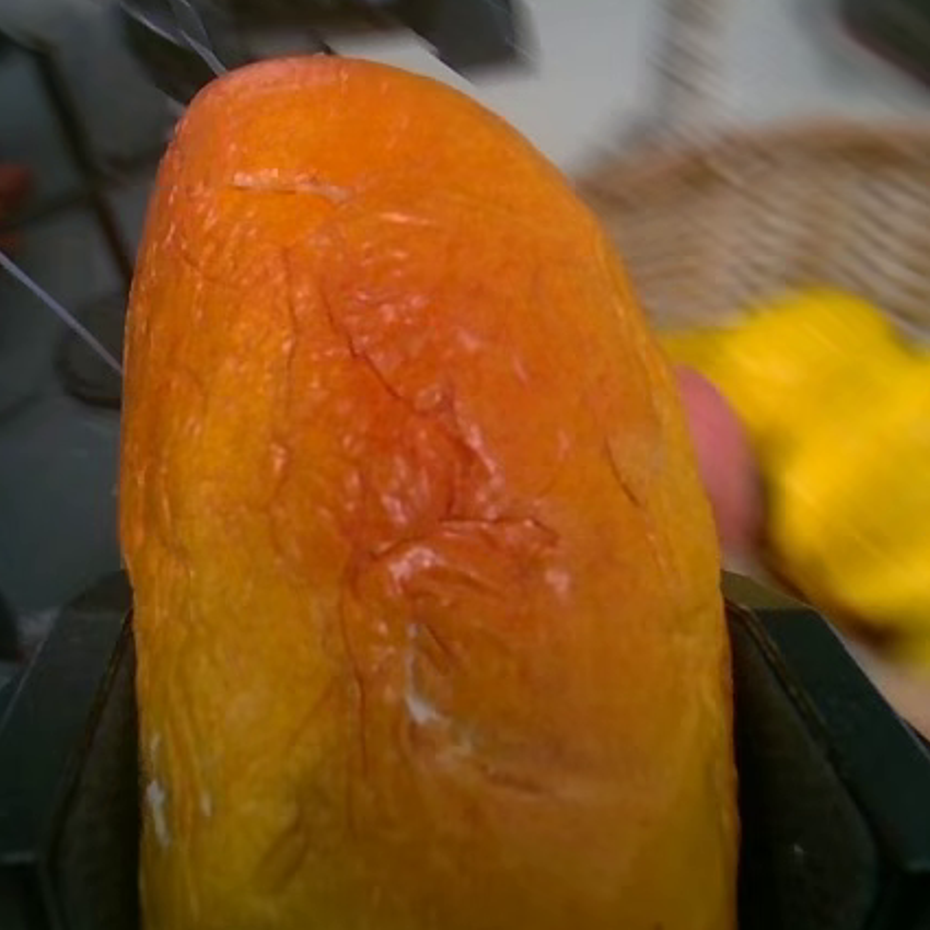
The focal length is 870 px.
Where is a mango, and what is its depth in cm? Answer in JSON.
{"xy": [421, 570], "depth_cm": 5.7}
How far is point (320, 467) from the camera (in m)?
0.060
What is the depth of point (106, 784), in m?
0.062
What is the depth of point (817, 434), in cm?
23.5
